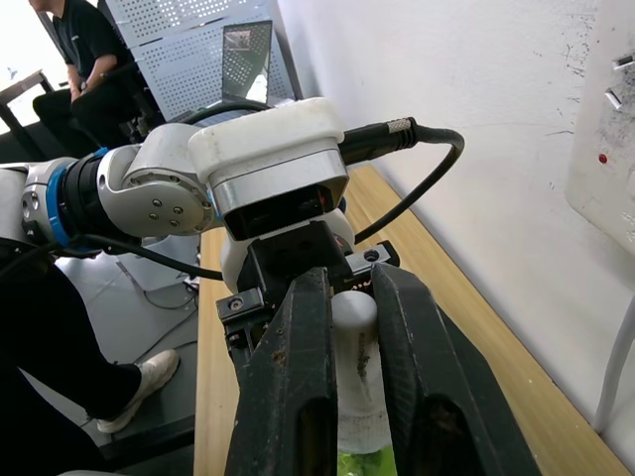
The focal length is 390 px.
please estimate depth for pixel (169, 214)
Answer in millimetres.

229 millimetres or so.

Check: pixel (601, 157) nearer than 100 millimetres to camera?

no

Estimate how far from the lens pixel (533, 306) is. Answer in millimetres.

Roughly 336 millimetres.

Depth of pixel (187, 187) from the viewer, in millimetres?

218 millimetres.

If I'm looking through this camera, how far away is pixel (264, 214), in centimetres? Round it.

It's 13 centimetres away.

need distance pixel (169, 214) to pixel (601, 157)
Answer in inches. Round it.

My estimate is 9 inches.

